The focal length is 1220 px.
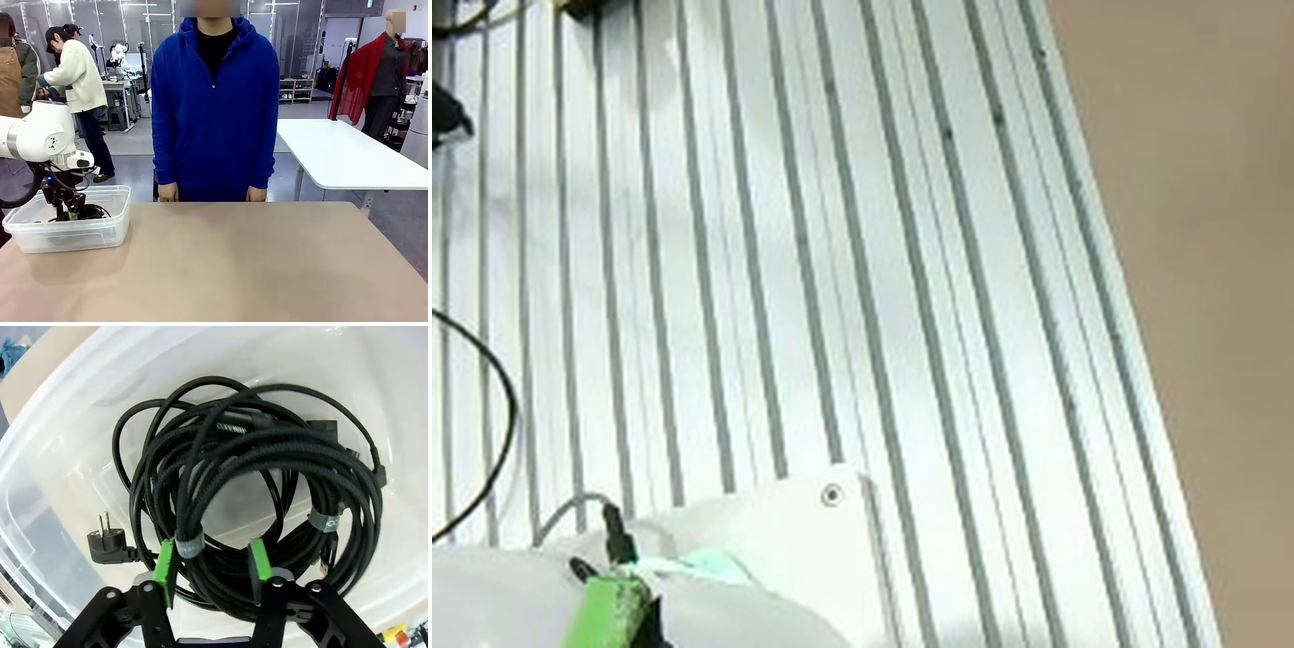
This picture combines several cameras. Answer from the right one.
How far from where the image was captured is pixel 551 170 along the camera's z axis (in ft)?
2.433

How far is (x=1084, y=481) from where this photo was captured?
1.820 ft

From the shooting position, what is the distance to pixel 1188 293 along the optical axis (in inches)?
16.34

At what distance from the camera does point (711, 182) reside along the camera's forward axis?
0.692m

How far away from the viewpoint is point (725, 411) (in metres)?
0.634

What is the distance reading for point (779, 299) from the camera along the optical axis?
2.124 ft

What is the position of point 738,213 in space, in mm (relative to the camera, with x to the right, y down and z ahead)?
(-70, -62, 677)

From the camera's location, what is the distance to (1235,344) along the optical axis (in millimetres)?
403

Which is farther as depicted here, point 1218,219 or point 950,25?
point 950,25

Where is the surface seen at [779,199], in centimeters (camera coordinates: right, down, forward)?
(-4.7, -6.9, 67.1)

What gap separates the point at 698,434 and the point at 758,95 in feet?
0.673

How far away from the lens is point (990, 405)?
585mm

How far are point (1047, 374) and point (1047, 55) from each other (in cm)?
18.3

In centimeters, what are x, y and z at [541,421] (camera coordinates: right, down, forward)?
(-18.4, 5.6, 67.4)

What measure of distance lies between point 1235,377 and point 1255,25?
0.143 meters

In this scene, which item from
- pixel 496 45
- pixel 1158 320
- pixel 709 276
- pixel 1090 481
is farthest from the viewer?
pixel 496 45

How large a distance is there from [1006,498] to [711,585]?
0.151 meters

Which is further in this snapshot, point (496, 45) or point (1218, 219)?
point (496, 45)

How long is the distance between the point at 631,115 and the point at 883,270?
0.210m

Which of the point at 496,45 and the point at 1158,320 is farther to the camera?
the point at 496,45

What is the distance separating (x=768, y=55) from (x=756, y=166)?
0.075 m

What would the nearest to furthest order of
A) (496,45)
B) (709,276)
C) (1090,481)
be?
(1090,481) < (709,276) < (496,45)

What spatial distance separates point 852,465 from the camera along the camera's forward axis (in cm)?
59.8
